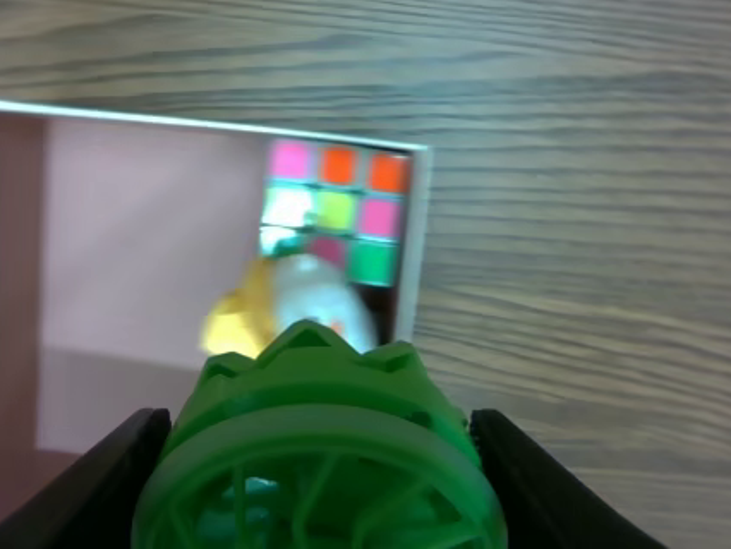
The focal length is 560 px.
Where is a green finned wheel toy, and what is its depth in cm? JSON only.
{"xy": [320, 457], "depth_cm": 7.2}
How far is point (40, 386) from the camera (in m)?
0.310
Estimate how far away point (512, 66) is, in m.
0.273
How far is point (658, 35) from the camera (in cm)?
26.6
